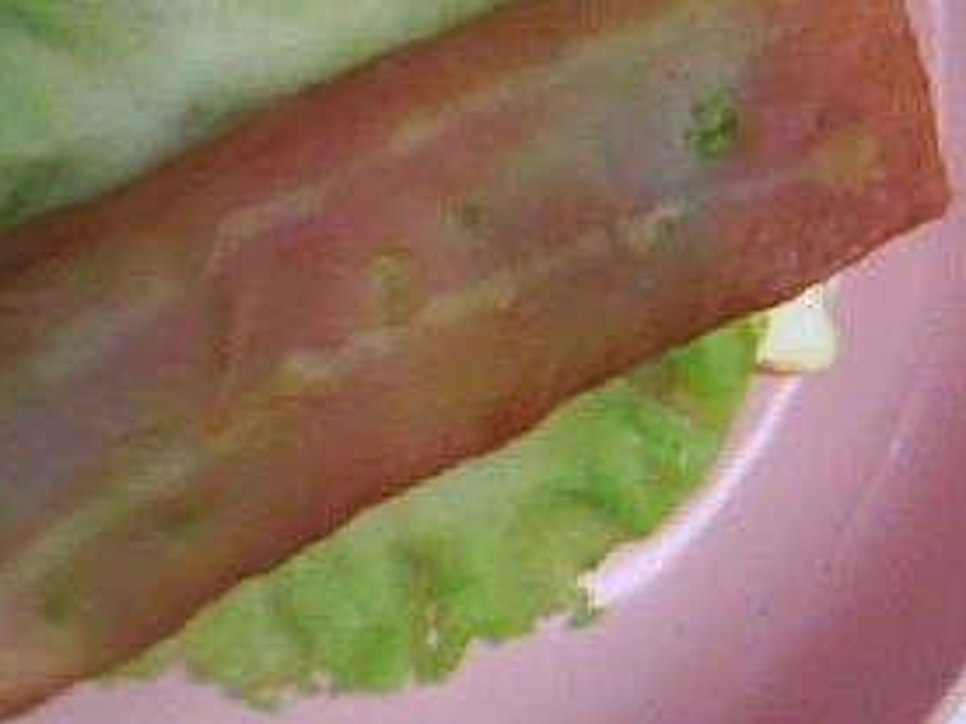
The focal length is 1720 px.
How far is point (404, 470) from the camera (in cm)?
17.4
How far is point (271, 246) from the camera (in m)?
0.164
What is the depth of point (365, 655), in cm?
18.3
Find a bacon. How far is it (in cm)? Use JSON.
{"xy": [152, 386], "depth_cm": 15.9}
